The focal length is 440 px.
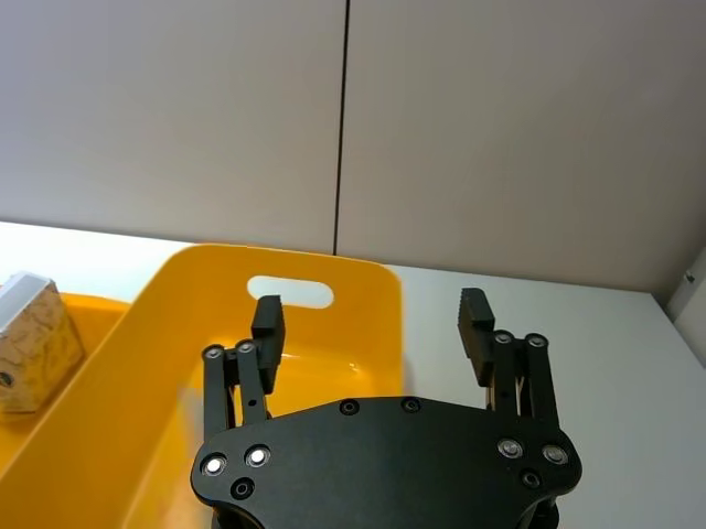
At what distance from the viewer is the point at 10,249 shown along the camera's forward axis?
1.726 ft

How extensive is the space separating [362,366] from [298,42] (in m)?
0.325

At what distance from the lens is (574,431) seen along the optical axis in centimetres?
40.2

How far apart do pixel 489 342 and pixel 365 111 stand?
0.352 meters

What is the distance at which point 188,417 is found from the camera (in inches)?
14.83

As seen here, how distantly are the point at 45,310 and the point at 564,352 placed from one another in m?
0.503

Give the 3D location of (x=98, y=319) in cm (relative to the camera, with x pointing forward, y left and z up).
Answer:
(38.3, 22.8, -5.0)

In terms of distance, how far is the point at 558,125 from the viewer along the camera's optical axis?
442 mm

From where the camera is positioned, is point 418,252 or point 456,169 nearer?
point 456,169

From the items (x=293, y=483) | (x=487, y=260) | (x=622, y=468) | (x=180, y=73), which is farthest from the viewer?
(x=487, y=260)

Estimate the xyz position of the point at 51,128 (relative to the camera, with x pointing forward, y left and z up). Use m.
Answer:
(0.494, 0.349, 0.155)

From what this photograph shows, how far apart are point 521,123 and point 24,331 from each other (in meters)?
0.481

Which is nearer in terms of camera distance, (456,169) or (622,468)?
(622,468)

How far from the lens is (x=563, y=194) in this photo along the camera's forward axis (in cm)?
48.7

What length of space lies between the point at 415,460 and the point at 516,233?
0.467m

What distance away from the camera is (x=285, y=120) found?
468 millimetres

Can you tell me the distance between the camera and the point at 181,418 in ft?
1.232

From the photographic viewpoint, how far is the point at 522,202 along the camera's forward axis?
1.639 feet

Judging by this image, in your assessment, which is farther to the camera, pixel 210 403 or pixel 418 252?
pixel 418 252

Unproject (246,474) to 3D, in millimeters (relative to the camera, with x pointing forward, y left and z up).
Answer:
(103, 26, -51)

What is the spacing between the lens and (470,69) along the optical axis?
0.420m

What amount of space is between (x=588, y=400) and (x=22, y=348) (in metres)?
0.504

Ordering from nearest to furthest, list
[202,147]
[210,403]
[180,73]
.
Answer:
[210,403] < [180,73] < [202,147]
